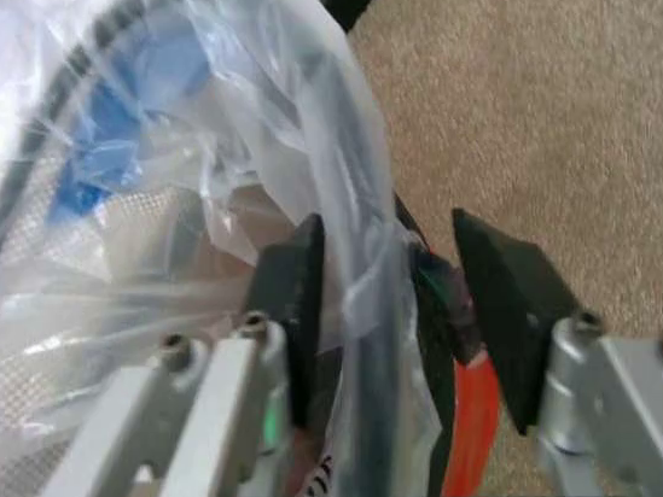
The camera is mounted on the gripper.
Tell me which of pixel (646,159) and pixel (475,192) is more distant from the lens.
Pixel (475,192) is farther.
How far away from the viewer does pixel (434,59) sit? In m, please.
It's about 0.381 m away.
How much distance separates the camera from pixel (629,13)? In m, please.
Roughly 0.289 m.
Between pixel (434,59) and pixel (474,150), what's the distance? In m, please.
Close to 0.086 m.
Need depth of pixel (406,89) from the camera. In m, please.
The camera is 0.394 m from pixel (406,89).
Quick one: depth of pixel (376,13)? In m, please.
It's 0.427 m away.
Camera-to-pixel (474,150) range? In m, please.
Around 0.345 m.
